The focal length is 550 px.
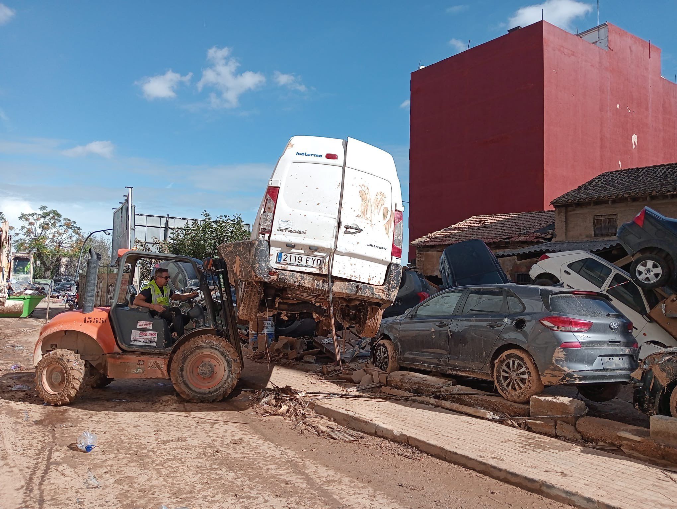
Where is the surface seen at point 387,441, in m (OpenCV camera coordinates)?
(0.54, 2.06, 6.11)

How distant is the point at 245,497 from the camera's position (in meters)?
4.24

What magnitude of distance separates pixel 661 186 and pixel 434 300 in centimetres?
1647

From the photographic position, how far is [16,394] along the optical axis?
7.90m

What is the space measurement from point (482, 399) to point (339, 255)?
270 centimetres

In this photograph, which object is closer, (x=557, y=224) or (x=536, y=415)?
(x=536, y=415)

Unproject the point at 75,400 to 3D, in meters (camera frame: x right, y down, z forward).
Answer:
(-3.57, 1.99, 7.52)

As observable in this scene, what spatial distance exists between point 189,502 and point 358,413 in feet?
10.1

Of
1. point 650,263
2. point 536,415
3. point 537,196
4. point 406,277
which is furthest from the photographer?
point 537,196

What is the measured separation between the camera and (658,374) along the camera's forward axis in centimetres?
591

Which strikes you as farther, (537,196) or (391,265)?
(537,196)

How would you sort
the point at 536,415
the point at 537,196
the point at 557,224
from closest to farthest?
the point at 536,415 → the point at 557,224 → the point at 537,196

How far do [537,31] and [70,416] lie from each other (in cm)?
2887

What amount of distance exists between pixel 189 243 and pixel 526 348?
19.5 meters

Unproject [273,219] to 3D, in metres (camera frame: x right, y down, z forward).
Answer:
(-0.74, -0.40, 6.31)

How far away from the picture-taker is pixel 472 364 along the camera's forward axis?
755 centimetres

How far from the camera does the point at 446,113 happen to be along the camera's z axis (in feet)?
108

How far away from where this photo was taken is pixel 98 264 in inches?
283

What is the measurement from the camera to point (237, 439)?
590 centimetres

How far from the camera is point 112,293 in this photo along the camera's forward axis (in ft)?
25.2

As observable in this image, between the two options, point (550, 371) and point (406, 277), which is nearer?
point (550, 371)

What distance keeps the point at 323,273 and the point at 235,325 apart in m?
2.17

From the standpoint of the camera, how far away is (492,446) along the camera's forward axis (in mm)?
5625
